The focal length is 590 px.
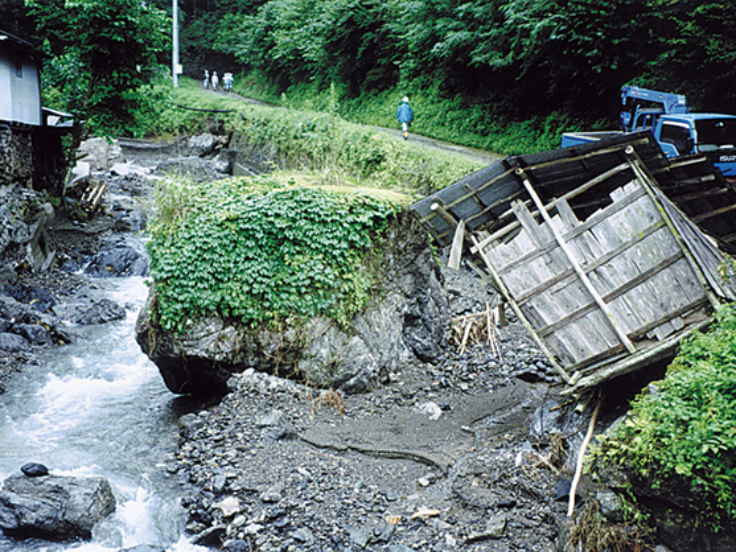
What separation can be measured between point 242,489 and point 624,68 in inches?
778

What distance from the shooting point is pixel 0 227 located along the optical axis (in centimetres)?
1703

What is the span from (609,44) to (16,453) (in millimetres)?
20298

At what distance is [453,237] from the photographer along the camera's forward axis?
30.9ft

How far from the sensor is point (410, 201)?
11918 mm

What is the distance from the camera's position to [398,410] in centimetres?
1045

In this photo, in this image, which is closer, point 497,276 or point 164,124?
point 497,276

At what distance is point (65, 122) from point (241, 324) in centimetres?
1787

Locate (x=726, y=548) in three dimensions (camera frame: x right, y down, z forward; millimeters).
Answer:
(3335, 2541, 5416)

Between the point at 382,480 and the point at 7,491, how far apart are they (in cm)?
497

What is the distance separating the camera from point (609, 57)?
66.4 feet

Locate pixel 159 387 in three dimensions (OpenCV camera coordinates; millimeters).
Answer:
(-4251, 2275, 12017)

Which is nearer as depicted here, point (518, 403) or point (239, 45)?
point (518, 403)

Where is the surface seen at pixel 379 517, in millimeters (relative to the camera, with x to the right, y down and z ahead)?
(151, 3045, 7409)

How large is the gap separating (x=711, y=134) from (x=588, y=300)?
478 inches

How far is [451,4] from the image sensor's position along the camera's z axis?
85.5 feet

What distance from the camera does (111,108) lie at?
22.2 metres

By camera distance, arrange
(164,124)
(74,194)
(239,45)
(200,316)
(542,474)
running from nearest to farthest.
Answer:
(542,474) < (200,316) < (74,194) < (164,124) < (239,45)

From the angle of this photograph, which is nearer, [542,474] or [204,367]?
[542,474]

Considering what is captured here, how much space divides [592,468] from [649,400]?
99cm

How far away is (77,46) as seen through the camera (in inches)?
845

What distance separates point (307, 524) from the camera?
288 inches

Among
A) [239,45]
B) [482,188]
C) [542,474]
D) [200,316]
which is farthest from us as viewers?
[239,45]
